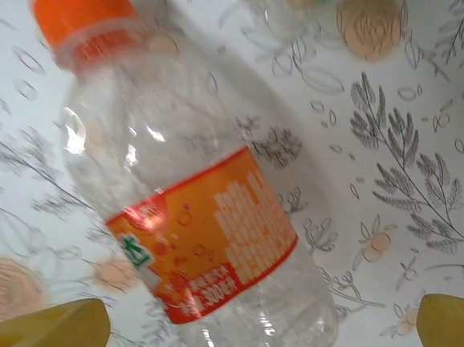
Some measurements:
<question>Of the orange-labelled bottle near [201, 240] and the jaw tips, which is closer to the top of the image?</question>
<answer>The orange-labelled bottle near [201, 240] is closer to the top edge than the jaw tips.</answer>
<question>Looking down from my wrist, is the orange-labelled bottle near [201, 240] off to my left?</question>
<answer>Yes</answer>
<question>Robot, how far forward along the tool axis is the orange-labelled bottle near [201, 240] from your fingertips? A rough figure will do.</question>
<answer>Roughly 1 cm ahead of the tips.</answer>
